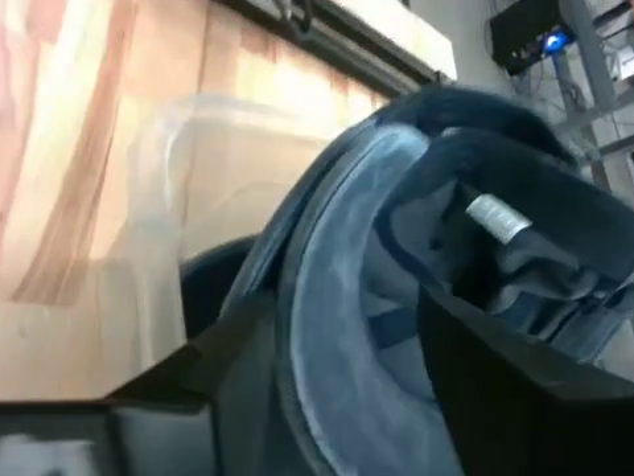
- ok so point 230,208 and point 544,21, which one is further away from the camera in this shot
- My answer is point 544,21.
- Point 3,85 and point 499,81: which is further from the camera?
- Point 499,81 sits farther back.
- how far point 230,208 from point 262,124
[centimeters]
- Around 9 centimeters.
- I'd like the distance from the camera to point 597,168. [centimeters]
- About 335 centimeters from the camera.
